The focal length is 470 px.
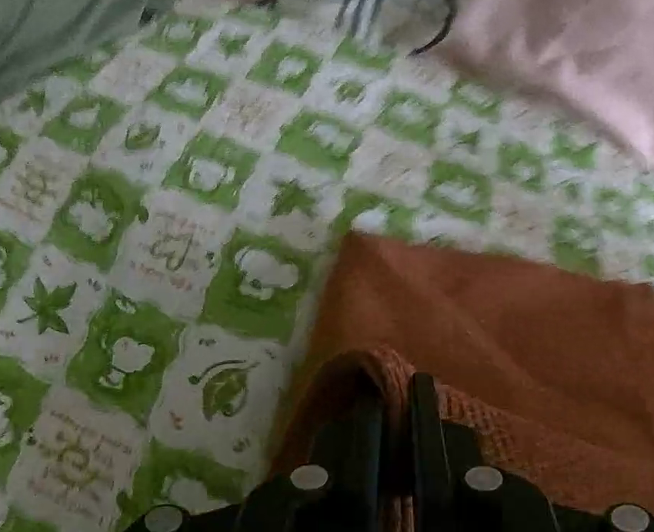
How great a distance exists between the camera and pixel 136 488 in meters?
0.14

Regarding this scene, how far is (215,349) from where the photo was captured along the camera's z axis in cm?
17.4

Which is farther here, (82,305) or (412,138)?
(412,138)

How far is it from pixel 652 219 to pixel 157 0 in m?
0.40

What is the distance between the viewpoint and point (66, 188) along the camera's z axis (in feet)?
0.64

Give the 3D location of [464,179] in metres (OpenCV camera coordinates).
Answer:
(0.078, -0.050, 0.261)

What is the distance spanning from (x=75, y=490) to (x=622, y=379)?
239 mm

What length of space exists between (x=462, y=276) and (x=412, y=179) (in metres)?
0.07

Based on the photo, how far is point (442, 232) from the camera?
233mm

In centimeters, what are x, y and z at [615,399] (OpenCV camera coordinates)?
(13.6, 6.5, 19.1)

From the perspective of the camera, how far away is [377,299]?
0.18 m

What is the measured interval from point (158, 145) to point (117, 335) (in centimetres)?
9.9

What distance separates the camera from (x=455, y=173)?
26.1 cm

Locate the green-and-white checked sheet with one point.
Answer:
(97,246)

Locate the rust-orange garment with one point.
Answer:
(597,362)

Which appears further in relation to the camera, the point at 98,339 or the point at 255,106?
the point at 255,106

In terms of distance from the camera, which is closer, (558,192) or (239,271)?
(239,271)

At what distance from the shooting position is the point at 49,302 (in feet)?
0.55

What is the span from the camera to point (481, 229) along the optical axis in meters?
0.24
